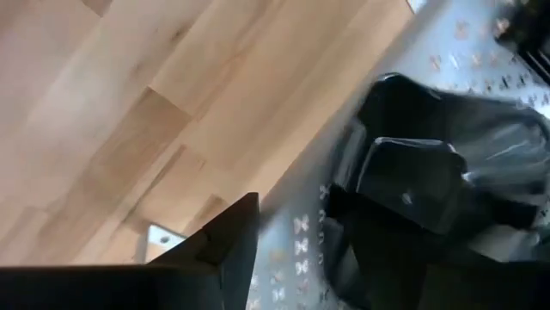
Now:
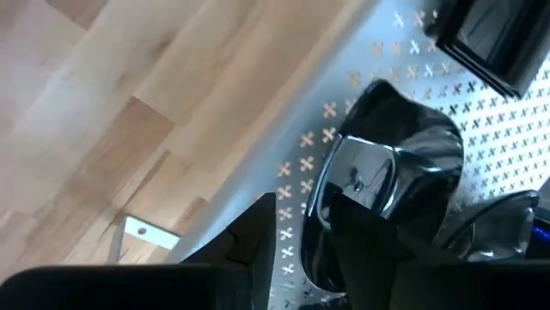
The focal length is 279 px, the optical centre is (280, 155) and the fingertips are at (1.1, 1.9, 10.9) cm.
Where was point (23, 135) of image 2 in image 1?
[36, 128]
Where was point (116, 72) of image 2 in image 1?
[130, 62]
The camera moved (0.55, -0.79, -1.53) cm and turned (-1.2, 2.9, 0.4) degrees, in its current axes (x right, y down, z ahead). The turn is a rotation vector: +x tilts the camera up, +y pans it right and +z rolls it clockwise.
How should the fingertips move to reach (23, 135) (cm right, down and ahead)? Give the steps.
Match in image 1: (36, 128)
Lens distortion: small
Corrected for the turn = (36, 128) rotated by (1.2, -2.9, -0.4) degrees = (9, 122)
Shift in x = 9 - 23 = -14 px
Pixels from centre = 9 - 280 = -271 px
Depth = (focal length * move right - pixels from centre * move ahead) / shift = (279 * 0.55 - (-271) * (-1.53)) / (-14) = (153.45 - 414.63) / (-14) = -261.18 / (-14) = 18.7 cm
Right of the camera ~ -17.5 cm
Down from the camera ~ -1.4 cm
From the fingertips = (right, down, depth) - fingertips = (-17.5, -1.4, 18.7) - (1.1, 1.9, 10.9) = (-18.6, -3.3, 7.8) cm
Would the fingertips close on that exact spot? no
